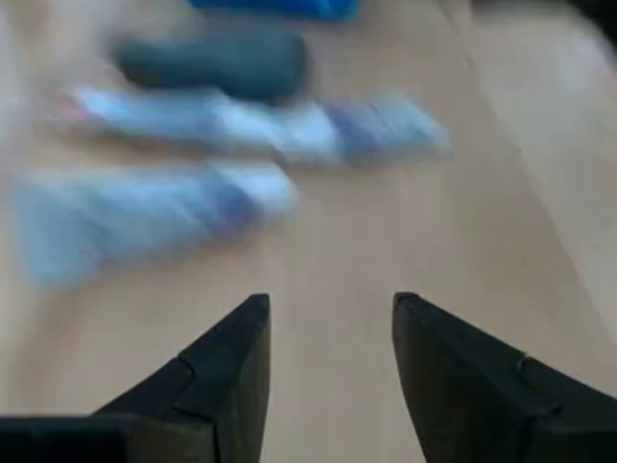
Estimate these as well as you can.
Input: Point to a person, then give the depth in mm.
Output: There isn't a person in this view.
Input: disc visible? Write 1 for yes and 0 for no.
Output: 0
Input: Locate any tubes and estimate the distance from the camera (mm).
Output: (155, 200), 170 mm
